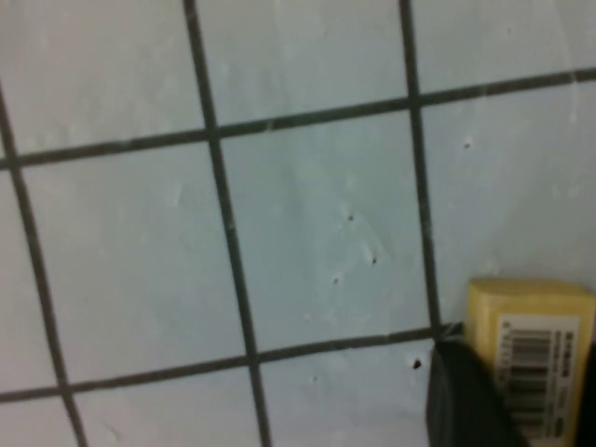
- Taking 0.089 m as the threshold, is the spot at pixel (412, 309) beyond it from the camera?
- Yes
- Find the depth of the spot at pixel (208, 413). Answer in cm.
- Maybe 14.4 cm.
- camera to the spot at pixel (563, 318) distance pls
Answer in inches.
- Roughly 4.4 in.
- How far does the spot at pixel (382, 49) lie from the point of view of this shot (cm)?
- Maybe 12.5 cm.
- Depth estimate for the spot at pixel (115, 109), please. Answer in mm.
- Depth: 128 mm.
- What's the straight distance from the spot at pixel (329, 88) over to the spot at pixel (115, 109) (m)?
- Estimated: 0.048 m.
